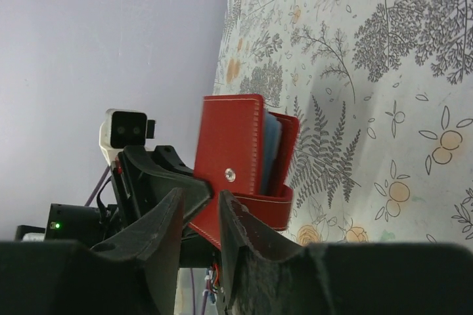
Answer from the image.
1. How far are the pincers' tips from the card holder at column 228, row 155? A rough figure will do.
2 inches.
